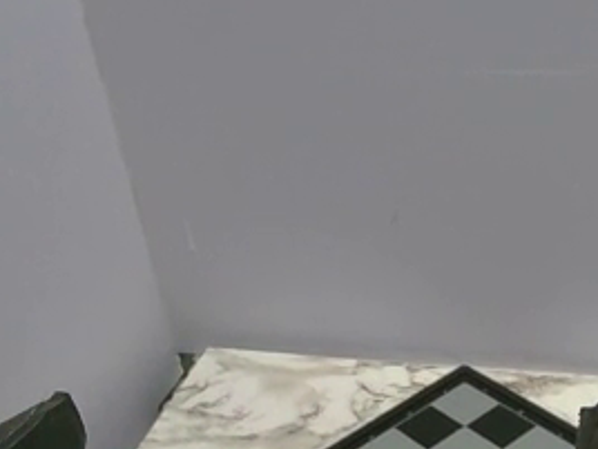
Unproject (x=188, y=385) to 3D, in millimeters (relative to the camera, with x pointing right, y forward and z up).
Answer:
(-91, 725, -134)

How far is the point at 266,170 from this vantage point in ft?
2.22

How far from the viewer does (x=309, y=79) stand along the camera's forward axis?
63.0 centimetres

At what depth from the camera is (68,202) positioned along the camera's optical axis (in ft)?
2.11

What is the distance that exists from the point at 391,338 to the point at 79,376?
24.8 centimetres

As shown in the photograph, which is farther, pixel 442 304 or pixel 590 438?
pixel 442 304

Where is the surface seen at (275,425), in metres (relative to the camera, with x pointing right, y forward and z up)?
(-0.018, 0.663, -0.154)

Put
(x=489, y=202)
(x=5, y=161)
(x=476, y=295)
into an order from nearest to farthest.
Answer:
(x=5, y=161), (x=489, y=202), (x=476, y=295)

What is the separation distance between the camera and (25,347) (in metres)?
0.59

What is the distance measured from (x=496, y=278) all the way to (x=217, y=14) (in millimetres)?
278

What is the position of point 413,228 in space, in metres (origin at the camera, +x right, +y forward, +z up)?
(0.087, 0.660, -0.004)

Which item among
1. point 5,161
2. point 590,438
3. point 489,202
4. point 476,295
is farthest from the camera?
point 476,295

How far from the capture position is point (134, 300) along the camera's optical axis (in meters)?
0.73

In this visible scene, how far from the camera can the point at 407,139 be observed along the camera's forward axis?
62.7 centimetres

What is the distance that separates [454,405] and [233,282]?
221 millimetres

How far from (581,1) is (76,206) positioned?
0.37 meters

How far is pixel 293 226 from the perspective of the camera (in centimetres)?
69.5

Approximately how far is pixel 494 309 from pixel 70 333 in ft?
1.05

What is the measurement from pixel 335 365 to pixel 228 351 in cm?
10.0

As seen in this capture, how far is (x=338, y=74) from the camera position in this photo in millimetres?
621

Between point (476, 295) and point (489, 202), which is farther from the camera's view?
point (476, 295)

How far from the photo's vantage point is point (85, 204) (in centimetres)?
66.4

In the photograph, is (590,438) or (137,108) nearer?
(590,438)
